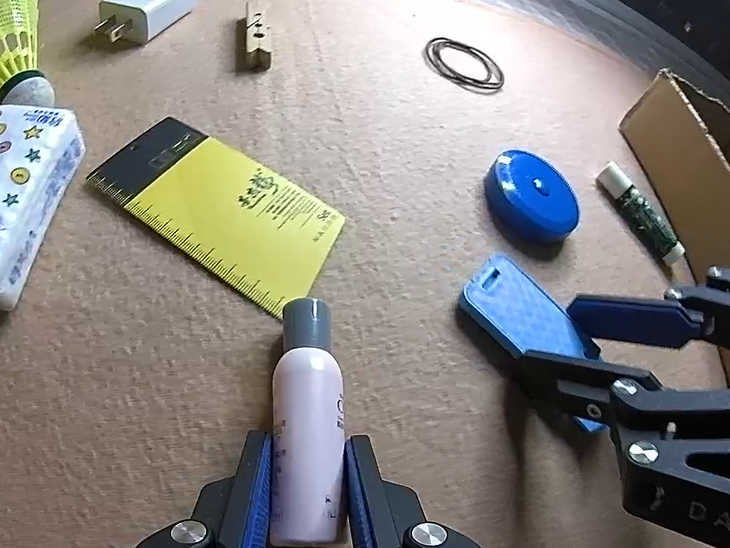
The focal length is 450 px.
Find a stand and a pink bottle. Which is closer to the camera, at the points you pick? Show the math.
Stand: at (512, 303), depth ≈ 16.2 cm
Pink bottle: at (306, 392), depth ≈ 11.8 cm
Comparison: 11.8 < 16.2
Answer: pink bottle
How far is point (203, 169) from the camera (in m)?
0.17
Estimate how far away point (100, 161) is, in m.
0.16
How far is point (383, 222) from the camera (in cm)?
17.4
